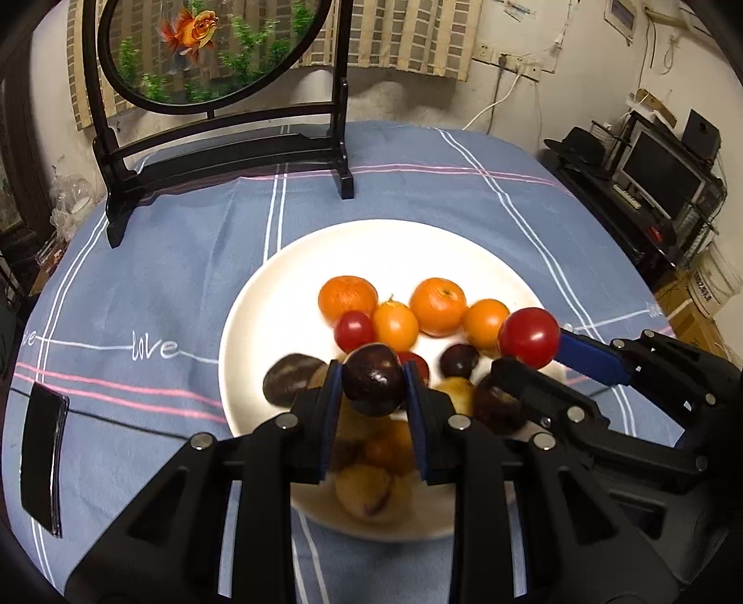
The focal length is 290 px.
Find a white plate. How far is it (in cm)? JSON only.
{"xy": [274, 317], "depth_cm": 21.0}
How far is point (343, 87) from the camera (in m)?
0.281
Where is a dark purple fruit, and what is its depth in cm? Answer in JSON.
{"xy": [372, 378], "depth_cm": 10.5}
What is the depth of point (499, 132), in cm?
96.6
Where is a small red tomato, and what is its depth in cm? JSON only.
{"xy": [530, 332], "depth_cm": 11.0}
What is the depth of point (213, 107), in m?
0.259
